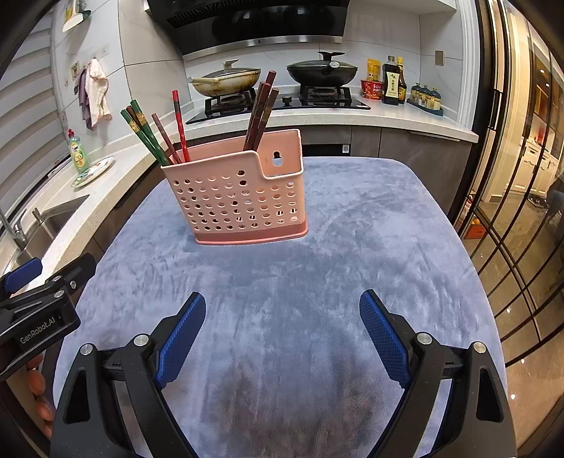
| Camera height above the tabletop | 9.2 in |
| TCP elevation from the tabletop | 4.7 in |
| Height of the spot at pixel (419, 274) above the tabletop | 0.0 in |
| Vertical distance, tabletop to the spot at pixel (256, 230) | 0.9 in |
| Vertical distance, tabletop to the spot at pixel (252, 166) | 4.9 in |
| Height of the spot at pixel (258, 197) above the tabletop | 3.1 in |
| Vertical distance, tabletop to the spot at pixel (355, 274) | 0.0 in |
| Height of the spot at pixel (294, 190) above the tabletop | 3.2 in |
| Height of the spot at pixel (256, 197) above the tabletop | 3.2 in |
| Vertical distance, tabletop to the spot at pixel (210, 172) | 4.9 in |
